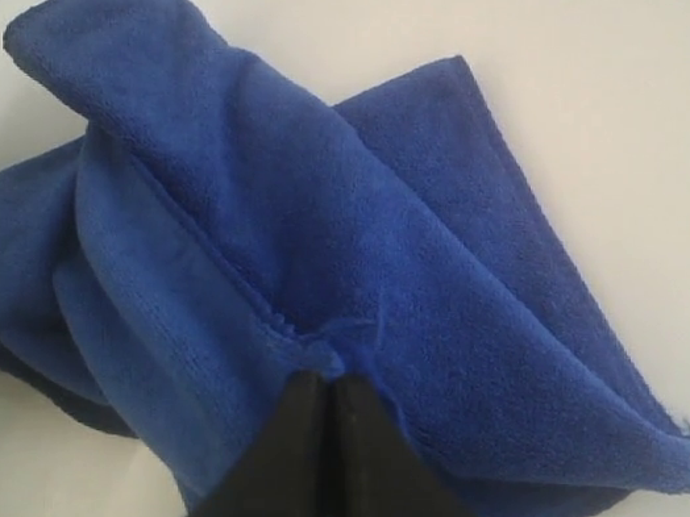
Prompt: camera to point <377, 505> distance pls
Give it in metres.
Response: The camera is 0.076 m from point <377, 505>.

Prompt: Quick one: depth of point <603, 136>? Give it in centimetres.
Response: That's 25.9 cm.

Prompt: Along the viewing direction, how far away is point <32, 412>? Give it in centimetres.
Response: Its depth is about 26.0 cm.

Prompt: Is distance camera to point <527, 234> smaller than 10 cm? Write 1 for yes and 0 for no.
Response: 0

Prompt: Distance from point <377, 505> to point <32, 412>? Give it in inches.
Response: 9.0 in or so.

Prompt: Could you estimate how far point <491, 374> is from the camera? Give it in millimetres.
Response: The depth is 204 mm.

